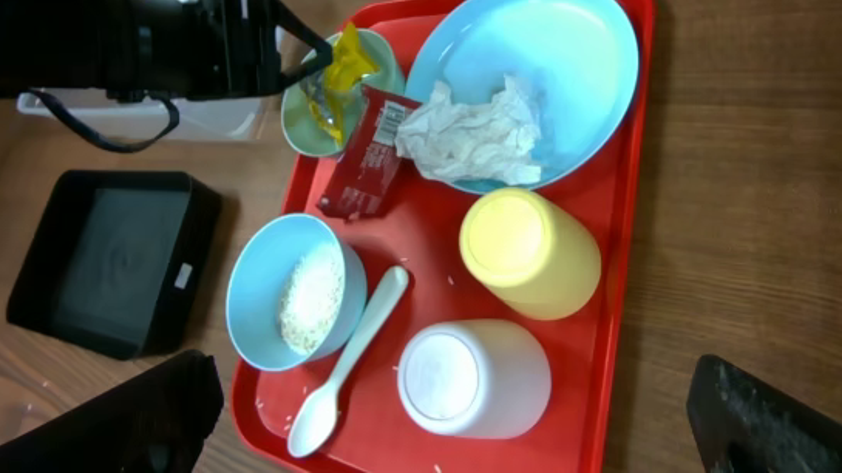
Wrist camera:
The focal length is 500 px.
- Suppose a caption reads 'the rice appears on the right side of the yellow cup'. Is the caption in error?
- yes
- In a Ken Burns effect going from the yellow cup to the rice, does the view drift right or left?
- left
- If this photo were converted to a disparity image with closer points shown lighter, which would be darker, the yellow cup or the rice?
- the rice
